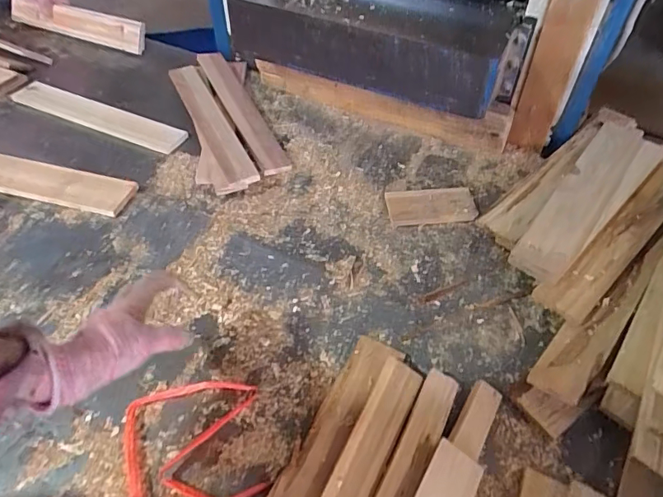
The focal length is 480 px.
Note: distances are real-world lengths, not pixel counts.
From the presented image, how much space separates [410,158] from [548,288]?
0.40 meters

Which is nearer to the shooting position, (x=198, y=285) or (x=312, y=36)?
(x=198, y=285)

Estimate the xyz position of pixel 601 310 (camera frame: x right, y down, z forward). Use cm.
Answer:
(39.8, 9.1, 68.6)

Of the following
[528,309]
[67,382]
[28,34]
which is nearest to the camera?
[67,382]

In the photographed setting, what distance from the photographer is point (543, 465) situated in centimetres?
60.8

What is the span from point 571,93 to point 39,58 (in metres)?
1.24

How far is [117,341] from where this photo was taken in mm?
482

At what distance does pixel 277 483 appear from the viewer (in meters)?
0.58

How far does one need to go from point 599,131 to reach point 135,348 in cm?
91.0

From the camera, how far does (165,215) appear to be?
867 millimetres

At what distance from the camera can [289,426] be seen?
637mm

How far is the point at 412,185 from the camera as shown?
0.92 m

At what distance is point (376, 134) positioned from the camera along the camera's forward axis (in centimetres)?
101.4

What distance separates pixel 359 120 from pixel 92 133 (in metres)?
0.57

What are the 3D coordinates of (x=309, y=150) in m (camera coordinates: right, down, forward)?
(-0.044, -0.204, 0.975)

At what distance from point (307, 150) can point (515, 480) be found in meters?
0.67

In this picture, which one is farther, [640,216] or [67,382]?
[640,216]

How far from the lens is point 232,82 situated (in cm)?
114.3

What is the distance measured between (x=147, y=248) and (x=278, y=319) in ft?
0.86

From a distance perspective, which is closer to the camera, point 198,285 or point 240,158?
point 198,285

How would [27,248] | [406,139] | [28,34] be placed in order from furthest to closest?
1. [28,34]
2. [406,139]
3. [27,248]

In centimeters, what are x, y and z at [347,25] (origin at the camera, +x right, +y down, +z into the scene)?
(2.9, -38.8, 79.7)

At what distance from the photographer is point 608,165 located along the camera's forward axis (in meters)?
0.84
